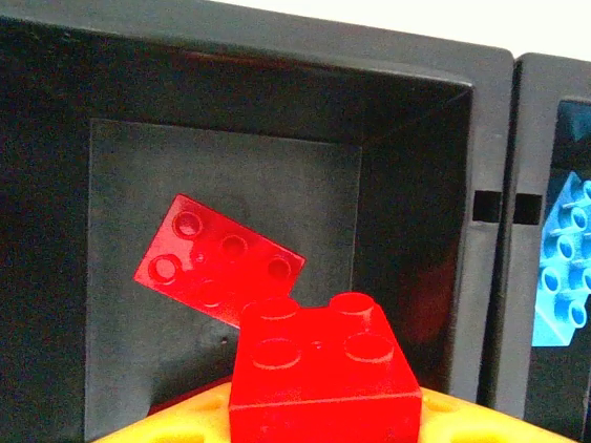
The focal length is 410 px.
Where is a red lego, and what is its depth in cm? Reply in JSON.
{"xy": [325, 396], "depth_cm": 6.5}
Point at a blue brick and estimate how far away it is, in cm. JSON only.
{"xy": [577, 230], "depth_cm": 14.9}
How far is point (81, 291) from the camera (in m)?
0.141
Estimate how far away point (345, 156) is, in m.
0.160
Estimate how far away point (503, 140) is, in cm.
9.1
